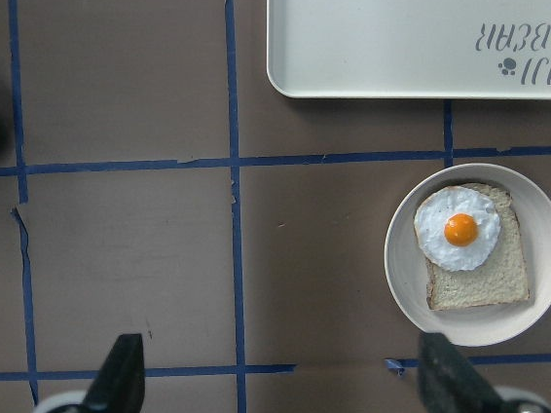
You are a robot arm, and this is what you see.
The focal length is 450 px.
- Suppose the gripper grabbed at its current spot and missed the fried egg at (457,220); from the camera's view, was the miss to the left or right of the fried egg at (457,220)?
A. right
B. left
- B
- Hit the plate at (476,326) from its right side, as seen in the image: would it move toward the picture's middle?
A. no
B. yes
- B
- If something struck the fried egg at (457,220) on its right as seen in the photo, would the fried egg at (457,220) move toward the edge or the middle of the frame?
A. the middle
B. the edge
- A
